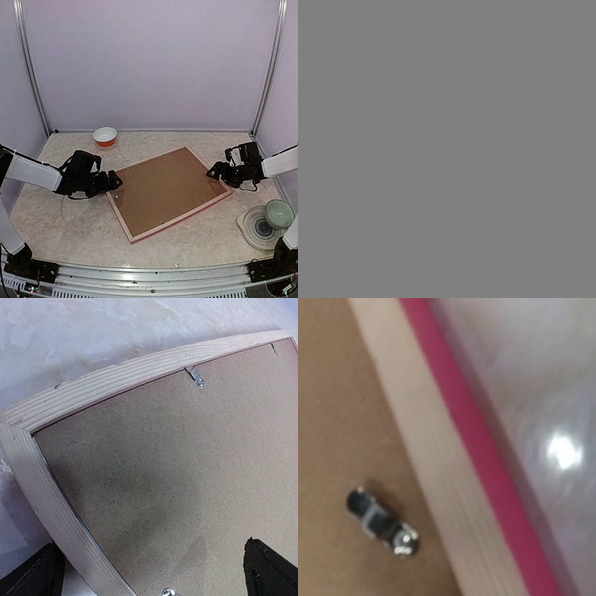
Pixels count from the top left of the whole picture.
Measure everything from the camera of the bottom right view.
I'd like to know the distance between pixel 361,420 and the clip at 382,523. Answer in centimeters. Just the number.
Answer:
3.4
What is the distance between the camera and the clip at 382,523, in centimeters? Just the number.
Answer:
12.7
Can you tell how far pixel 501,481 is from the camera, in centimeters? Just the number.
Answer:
11.1
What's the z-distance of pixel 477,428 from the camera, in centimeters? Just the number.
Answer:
11.6
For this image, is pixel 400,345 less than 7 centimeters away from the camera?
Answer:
Nope
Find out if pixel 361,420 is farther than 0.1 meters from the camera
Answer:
Yep
